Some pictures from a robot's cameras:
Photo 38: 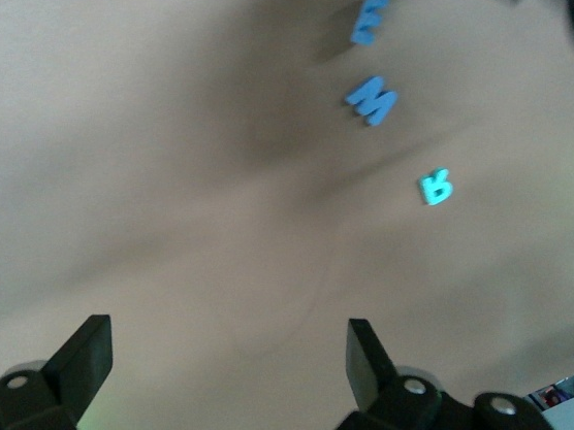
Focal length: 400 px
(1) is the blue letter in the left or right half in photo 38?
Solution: right
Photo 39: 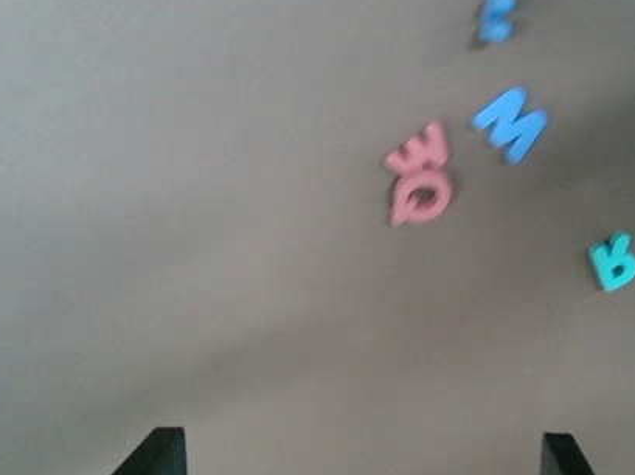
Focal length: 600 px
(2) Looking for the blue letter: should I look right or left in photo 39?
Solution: right
